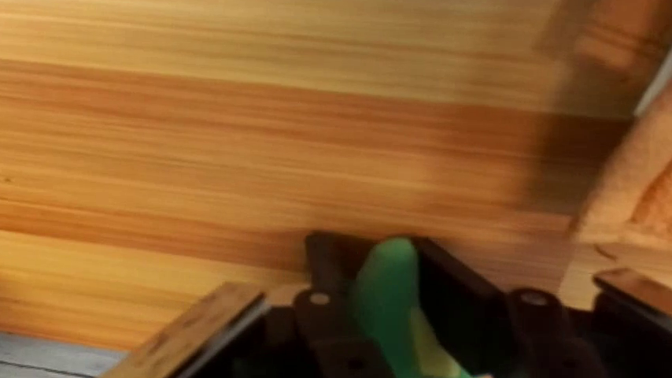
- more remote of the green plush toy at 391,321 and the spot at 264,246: spot at 264,246
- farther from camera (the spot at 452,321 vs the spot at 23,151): spot at 23,151
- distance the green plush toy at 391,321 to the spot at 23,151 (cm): 11.8
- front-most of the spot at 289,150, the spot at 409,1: spot at 409,1
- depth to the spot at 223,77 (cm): 14.8
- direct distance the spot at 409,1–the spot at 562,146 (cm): 5.3
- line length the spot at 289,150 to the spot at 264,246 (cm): 3.4
